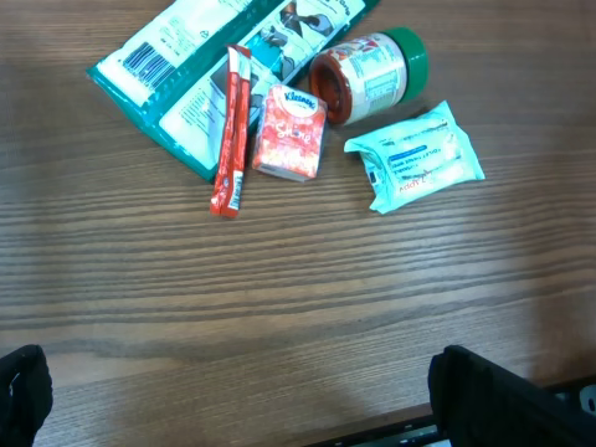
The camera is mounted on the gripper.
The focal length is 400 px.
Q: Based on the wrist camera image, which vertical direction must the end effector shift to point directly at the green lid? up
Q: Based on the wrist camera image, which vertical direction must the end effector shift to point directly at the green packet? up
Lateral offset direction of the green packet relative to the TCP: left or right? left
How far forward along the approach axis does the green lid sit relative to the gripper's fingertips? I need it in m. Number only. 0.305
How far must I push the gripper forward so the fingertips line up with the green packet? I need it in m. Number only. 0.295
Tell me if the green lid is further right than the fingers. yep
